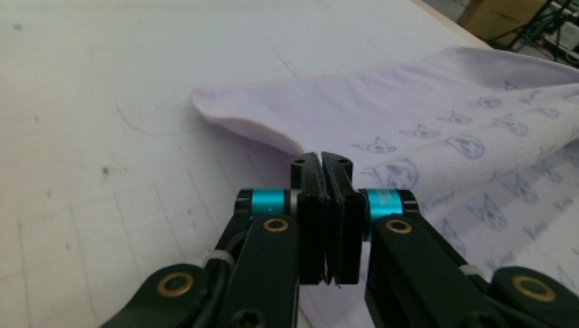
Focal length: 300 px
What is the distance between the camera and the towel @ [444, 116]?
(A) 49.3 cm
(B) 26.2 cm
B
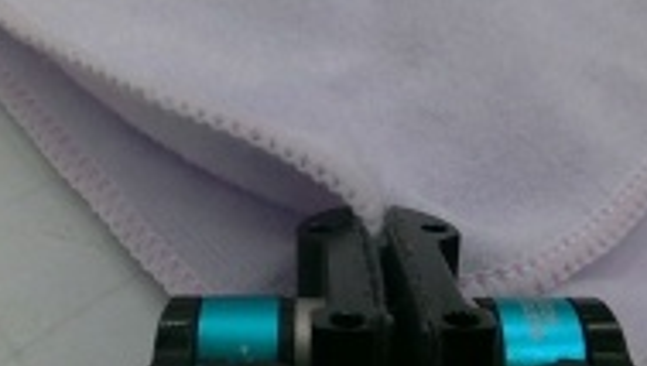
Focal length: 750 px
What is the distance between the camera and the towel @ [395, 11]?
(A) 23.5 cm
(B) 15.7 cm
B
